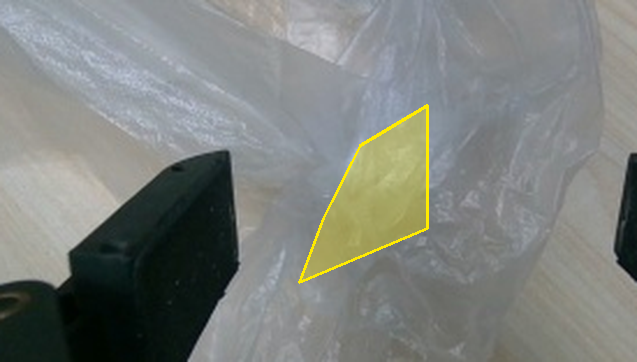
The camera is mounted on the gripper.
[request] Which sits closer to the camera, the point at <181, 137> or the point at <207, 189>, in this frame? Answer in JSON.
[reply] {"answer": "point at <207, 189>"}
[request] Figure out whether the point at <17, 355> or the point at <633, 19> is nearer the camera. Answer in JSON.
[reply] {"answer": "point at <17, 355>"}
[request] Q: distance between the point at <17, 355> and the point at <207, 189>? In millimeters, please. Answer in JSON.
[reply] {"answer_mm": 35}
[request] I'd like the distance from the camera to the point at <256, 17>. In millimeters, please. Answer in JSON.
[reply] {"answer_mm": 192}
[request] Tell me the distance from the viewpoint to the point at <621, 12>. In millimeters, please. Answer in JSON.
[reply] {"answer_mm": 173}
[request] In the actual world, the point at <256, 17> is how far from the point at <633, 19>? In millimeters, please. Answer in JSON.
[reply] {"answer_mm": 143}
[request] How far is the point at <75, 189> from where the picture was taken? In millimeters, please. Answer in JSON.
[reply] {"answer_mm": 190}
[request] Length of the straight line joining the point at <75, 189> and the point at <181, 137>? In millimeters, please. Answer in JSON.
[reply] {"answer_mm": 43}
